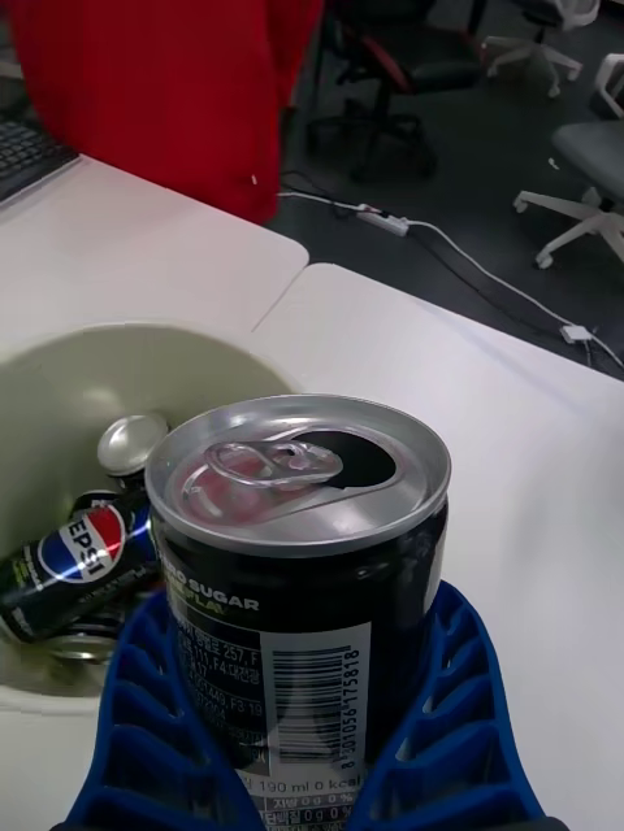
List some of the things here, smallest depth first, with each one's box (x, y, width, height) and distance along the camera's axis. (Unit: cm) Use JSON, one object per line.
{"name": "beige plastic bin", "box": [0, 323, 294, 389], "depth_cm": 31.3}
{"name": "red cloth", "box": [8, 0, 313, 222], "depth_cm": 69.9}
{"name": "white power strip", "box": [560, 325, 33, 19], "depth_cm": 192.1}
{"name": "black office chair", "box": [307, 0, 178, 180], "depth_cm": 197.9}
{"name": "white power strip", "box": [356, 210, 54, 26], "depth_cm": 214.5}

